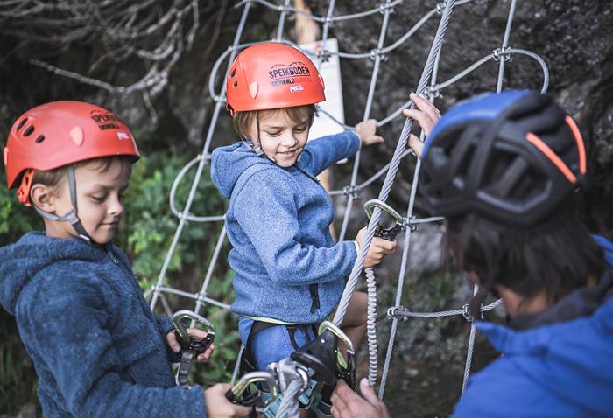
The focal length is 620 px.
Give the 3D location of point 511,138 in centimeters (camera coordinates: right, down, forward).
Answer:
(37, -13, 110)

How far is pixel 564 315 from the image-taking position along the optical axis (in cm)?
111

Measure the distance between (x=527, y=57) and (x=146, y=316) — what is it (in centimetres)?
222

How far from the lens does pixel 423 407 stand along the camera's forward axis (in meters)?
3.27

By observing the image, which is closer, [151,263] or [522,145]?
[522,145]

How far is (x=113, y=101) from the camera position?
13.8 feet

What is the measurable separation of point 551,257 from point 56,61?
382 cm

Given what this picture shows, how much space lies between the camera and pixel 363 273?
423 centimetres

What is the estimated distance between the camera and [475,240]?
115 cm

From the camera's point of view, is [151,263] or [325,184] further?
[151,263]

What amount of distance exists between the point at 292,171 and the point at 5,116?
9.22 feet

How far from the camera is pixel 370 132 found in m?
2.64

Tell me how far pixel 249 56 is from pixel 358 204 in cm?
250

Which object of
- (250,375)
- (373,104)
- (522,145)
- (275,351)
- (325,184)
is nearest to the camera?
(522,145)

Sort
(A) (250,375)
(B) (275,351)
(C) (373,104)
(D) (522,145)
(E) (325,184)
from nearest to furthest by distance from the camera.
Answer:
(D) (522,145) → (A) (250,375) → (B) (275,351) → (E) (325,184) → (C) (373,104)

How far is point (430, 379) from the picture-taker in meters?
3.54

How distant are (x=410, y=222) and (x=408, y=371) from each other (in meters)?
1.60

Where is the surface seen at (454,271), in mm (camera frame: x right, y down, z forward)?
(948, 402, 3977)

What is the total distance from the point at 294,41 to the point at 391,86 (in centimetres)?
73

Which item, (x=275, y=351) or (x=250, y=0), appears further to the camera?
(x=250, y=0)

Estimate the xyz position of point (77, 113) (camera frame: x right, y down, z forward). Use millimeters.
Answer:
(-586, -245, 1584)

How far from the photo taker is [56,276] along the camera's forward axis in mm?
1437

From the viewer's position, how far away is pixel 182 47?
4.00 metres
